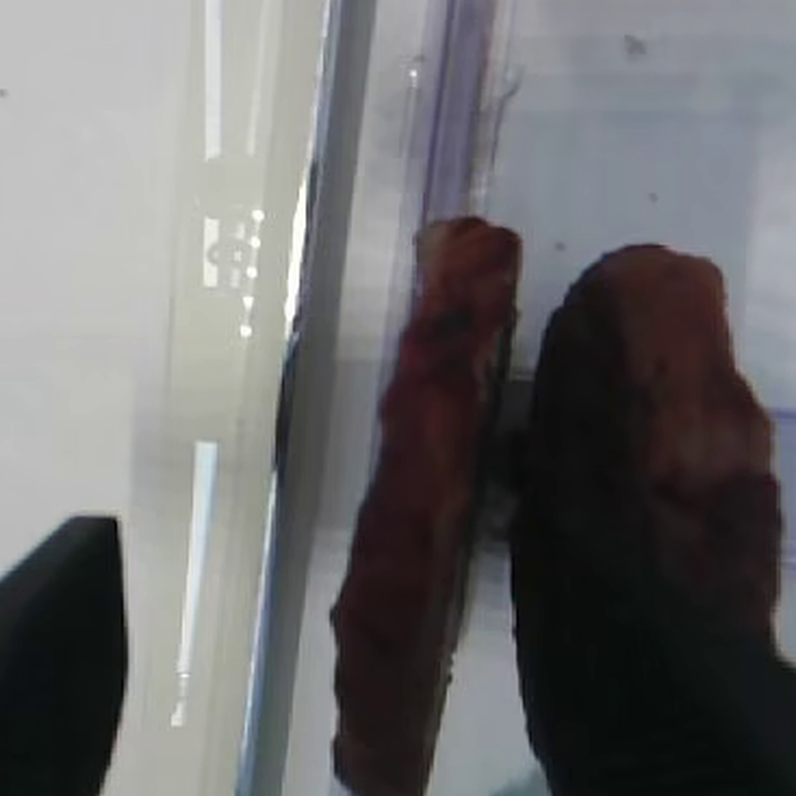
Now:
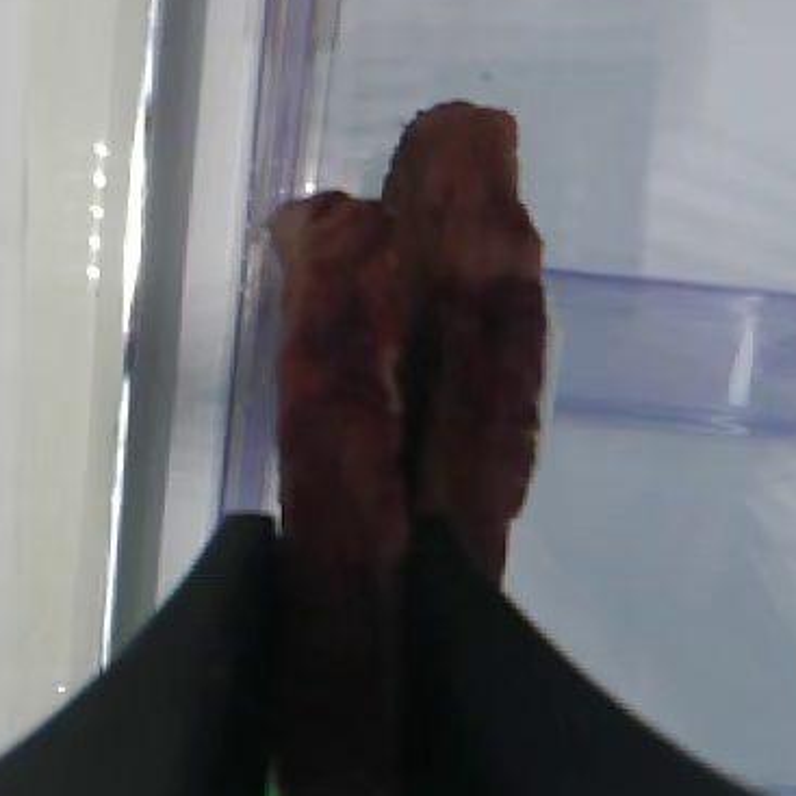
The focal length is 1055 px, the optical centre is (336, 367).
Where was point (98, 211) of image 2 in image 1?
[240, 336]
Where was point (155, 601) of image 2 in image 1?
[281, 743]
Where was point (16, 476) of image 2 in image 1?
[144, 607]
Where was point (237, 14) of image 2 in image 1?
[391, 135]
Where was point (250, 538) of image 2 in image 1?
on the gripper
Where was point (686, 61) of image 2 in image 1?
out of view
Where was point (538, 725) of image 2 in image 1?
on the gripper
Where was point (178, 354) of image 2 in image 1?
[317, 484]
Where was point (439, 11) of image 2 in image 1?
[605, 132]
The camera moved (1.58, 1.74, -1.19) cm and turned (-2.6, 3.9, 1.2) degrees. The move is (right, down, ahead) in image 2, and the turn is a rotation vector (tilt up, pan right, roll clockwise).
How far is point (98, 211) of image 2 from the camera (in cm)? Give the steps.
In image 1: (240, 336)
Lens distortion: small
With the camera's turn undone = (240, 336) rotated by (2.6, -3.9, -1.2) degrees = (166, 290)
Disparity in y = 290 - 211 = 79 px
Pixels from centre = 290 - 367 = -77 px
Depth = (focal length × move down - pixels from centre × move ahead) / disparity = (1055 × 1.74 - (-77) × (-1.19)) / 79 = (1835.7 - 91.63) / 79 = 1744.07 / 79 = 22.1 cm
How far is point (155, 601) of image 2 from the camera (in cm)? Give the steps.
In image 1: (281, 743)
Lens distortion: small
With the camera's turn undone = (281, 743) rotated by (2.6, -3.9, -1.2) degrees = (217, 694)
Disparity in y = 694 - 601 = 93 px
Pixels from centre = 694 - 367 = 327 px
Depth = (focal length × move down - pixels from centre × move ahead) / disparity = (1055 × 1.74 - 327 × (-1.19)) / 93 = (1835.7 - (-389.13)) / 93 = 2224.83 / 93 = 23.9 cm
